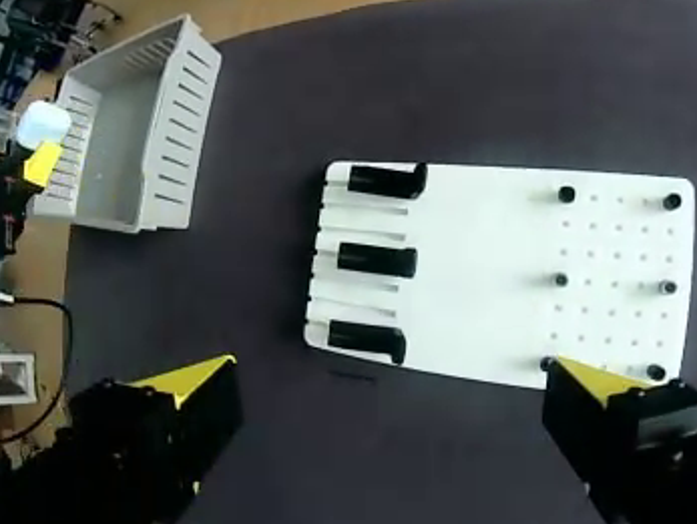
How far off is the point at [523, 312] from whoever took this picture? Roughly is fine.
28 cm
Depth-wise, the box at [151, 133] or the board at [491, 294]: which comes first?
the board
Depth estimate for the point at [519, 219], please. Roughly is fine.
29 cm
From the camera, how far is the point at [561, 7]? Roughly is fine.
28 cm
